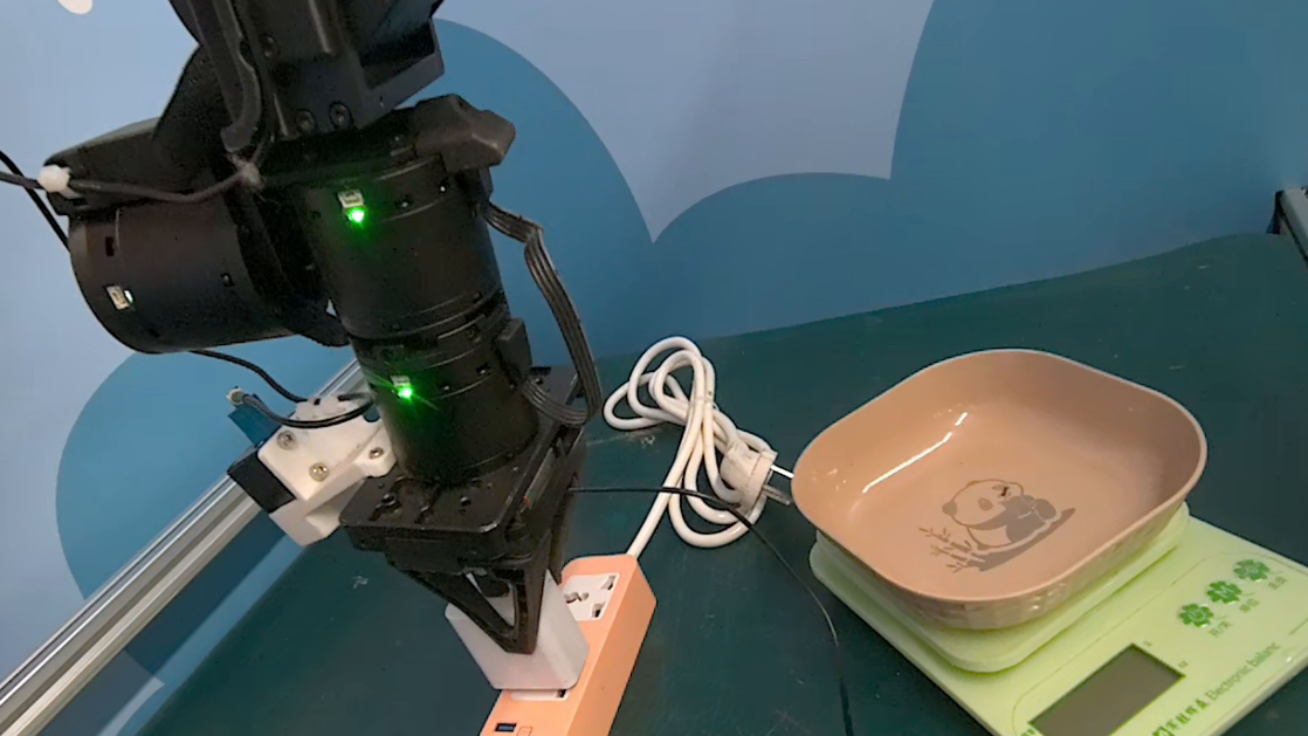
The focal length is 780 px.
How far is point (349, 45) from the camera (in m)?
0.196
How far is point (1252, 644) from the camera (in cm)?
28.2
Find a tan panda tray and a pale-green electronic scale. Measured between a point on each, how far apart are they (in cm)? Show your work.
Tan panda tray: pixel (999, 480), depth ≈ 36.0 cm
Pale-green electronic scale: pixel (1157, 662), depth ≈ 28.9 cm
Gap in the image plane ≈ 6.6 cm
Depth gap = 36.0 − 28.9 = 7.1 cm
Total distance = √(gap in the image plane² + depth gap²) = √(6.6² + 7.1²) = 9.7 cm
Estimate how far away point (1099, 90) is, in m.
0.513
